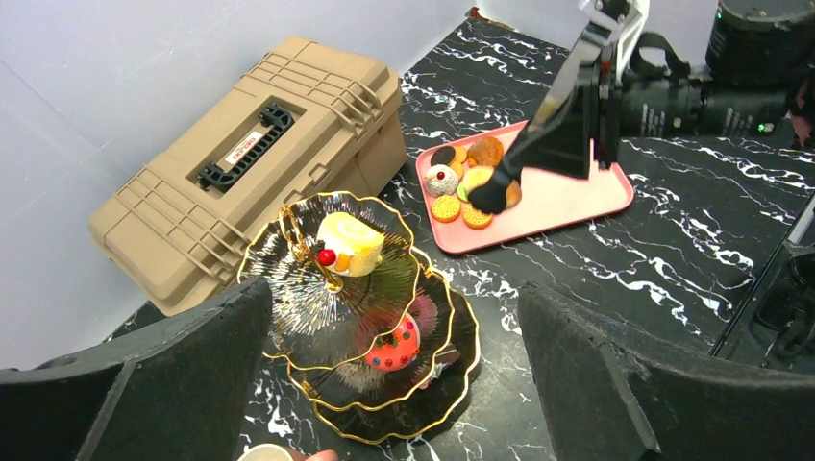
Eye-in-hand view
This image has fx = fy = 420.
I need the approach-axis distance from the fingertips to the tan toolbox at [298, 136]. 35.8 centimeters.
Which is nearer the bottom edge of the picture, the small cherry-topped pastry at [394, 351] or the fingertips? The small cherry-topped pastry at [394, 351].
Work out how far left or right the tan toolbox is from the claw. 12.9 centimeters left.
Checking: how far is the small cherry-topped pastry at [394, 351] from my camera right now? 42.6 centimeters.
